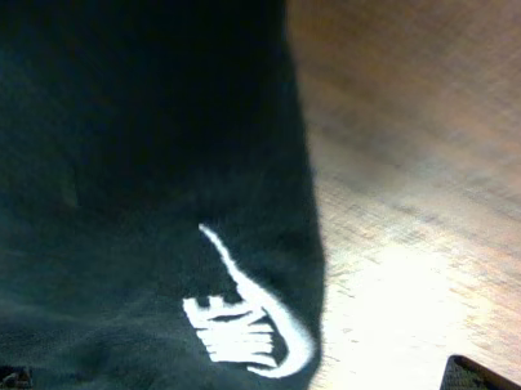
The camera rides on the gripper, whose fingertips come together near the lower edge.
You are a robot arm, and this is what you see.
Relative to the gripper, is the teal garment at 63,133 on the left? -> yes
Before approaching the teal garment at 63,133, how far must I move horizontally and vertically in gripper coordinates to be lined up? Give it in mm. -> 42mm left; 49mm up
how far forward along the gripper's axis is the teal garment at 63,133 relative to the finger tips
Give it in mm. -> 30mm
